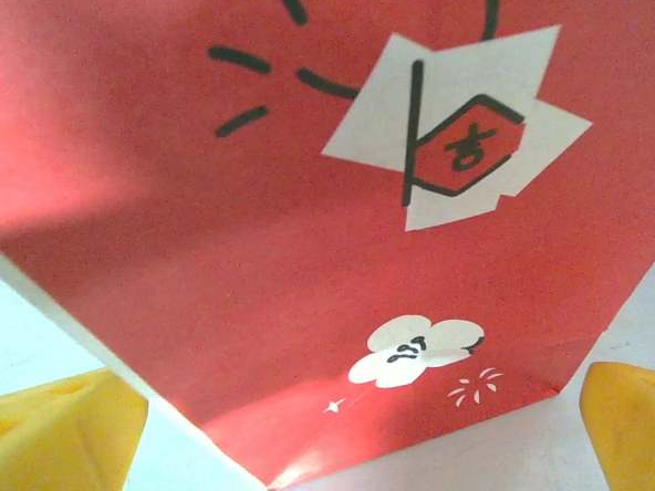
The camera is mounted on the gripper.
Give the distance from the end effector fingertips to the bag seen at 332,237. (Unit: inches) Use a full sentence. Distance from the claw tips to the bag seen at 332,237 is estimated at 1.8 in.
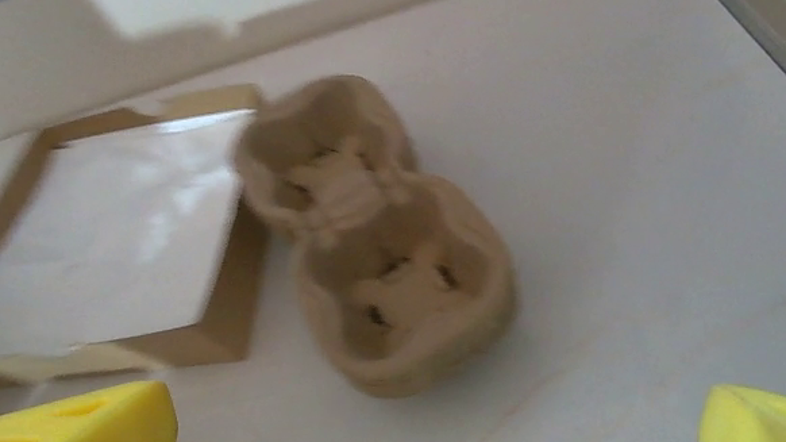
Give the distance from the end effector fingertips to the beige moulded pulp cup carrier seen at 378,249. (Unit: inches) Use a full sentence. Distance from the claw tips to the beige moulded pulp cup carrier seen at 378,249 is estimated at 8.4 in.
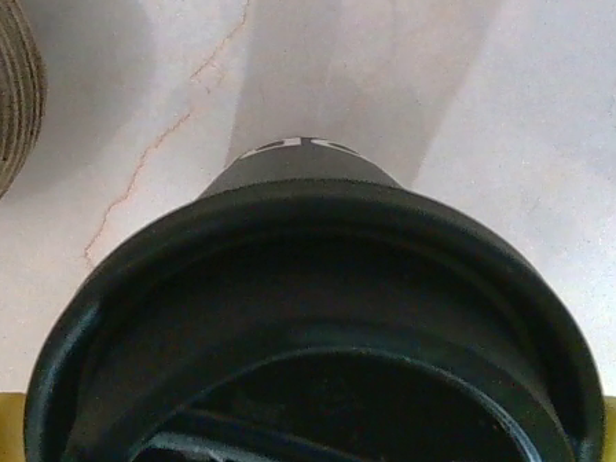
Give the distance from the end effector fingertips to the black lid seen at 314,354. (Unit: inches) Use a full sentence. Distance from the claw tips to the black lid seen at 314,354 is estimated at 1.4 in.
